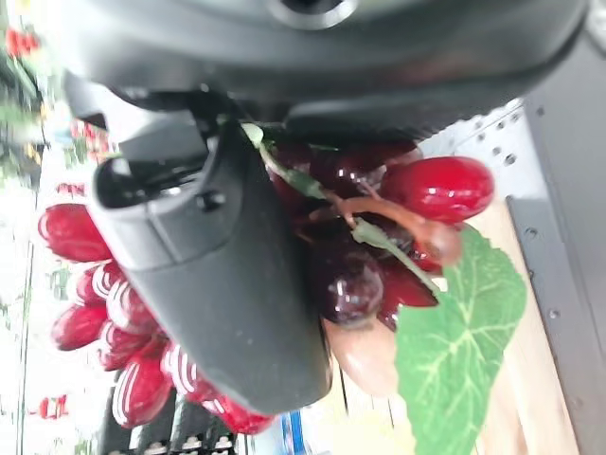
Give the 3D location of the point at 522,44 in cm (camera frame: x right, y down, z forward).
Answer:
(3.2, -2.8, 4.2)

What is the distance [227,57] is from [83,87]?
27 mm

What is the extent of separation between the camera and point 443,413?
0.09 meters

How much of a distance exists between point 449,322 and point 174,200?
8.5 cm

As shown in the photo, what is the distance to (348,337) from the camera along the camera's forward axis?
0.09 m

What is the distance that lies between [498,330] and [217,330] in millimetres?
92

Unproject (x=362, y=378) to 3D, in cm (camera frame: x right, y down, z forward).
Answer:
(1.9, 4.6, 9.1)

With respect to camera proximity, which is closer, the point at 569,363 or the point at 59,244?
the point at 59,244

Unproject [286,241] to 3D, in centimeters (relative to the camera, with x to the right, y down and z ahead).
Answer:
(-0.4, 0.1, 7.0)

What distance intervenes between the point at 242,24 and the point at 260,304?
5.2cm

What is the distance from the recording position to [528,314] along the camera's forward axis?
29.7 cm

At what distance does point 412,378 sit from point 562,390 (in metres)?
0.33

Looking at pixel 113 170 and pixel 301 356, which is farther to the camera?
pixel 301 356

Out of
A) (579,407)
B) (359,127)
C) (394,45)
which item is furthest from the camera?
(579,407)

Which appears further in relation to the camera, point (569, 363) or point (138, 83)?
point (569, 363)

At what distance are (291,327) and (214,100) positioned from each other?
54 millimetres

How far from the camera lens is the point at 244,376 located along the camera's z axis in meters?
0.08

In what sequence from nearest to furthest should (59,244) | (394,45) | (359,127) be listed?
1. (394,45)
2. (359,127)
3. (59,244)

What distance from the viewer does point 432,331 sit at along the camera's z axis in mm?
87

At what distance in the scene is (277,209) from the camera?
2.69 inches

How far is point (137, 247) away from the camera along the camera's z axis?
53 mm

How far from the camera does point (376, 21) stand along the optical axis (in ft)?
0.12

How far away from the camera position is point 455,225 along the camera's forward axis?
0.274 feet
